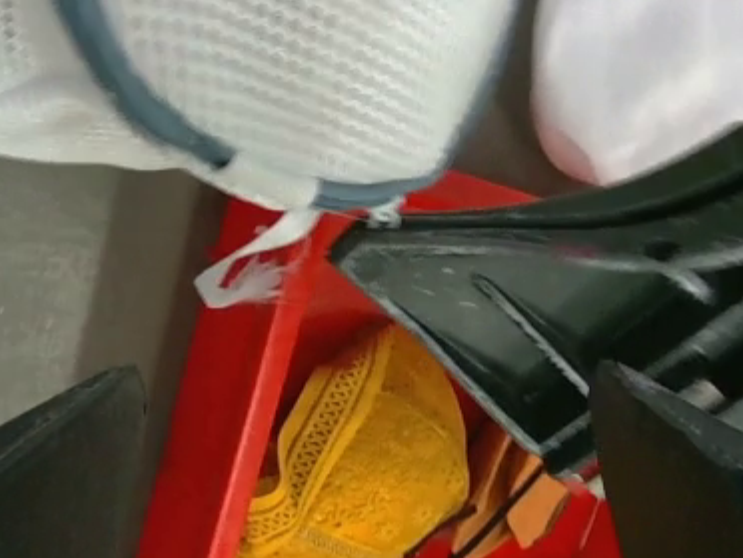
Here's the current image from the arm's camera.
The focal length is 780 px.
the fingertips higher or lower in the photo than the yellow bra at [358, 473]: higher
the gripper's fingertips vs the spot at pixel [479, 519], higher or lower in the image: higher
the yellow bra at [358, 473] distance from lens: 36.1 cm
